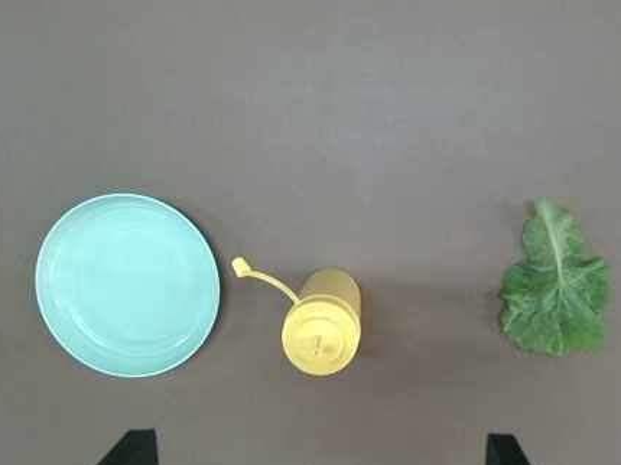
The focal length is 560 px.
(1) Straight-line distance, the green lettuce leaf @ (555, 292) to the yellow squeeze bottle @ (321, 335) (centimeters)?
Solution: 27.8 cm
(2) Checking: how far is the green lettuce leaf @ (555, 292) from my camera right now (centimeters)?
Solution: 58.7 cm
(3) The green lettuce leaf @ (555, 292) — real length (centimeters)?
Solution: 15.8 cm
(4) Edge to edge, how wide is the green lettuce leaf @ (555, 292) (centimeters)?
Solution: 10.9 cm
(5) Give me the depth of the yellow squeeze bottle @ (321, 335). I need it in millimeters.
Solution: 440 mm
